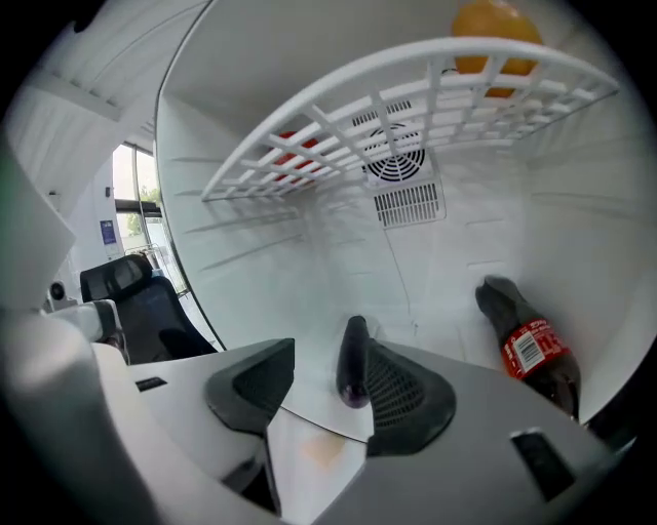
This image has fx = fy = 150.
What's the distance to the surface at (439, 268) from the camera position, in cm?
20.2
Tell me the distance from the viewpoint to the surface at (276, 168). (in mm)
129
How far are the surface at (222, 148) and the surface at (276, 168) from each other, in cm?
9.9
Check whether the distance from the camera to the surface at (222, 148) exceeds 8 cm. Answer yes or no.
yes
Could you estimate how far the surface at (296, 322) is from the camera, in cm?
22.8
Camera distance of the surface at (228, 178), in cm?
15.5
